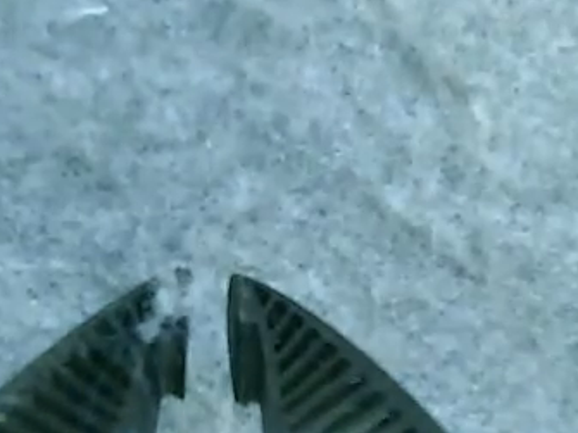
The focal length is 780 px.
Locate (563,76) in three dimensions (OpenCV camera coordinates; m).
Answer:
(0.050, -0.026, 0.142)

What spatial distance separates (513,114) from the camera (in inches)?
5.54

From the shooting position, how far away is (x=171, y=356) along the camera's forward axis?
0.363 ft

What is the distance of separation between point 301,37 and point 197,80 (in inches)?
0.78

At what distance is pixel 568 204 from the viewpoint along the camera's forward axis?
0.142 metres

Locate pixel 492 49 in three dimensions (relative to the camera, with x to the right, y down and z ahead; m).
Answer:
(0.037, -0.030, 0.140)

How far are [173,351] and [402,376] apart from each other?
4.5cm

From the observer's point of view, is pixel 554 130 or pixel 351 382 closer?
pixel 351 382

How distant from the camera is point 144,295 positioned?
12.1cm

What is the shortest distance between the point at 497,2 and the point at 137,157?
0.071 m

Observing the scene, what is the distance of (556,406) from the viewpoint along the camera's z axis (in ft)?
0.462

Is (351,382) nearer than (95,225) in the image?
Yes

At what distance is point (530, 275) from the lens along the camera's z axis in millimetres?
141

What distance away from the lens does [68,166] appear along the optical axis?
0.128 m

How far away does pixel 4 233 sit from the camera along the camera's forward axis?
4.98 inches

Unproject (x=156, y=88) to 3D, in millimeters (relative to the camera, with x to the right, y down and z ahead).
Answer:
(-23, -22, 131)

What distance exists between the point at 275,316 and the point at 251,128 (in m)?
0.036

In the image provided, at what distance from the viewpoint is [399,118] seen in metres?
0.137

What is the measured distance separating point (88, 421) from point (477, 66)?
90 mm

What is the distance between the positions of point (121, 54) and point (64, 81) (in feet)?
0.035

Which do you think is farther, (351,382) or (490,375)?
(490,375)
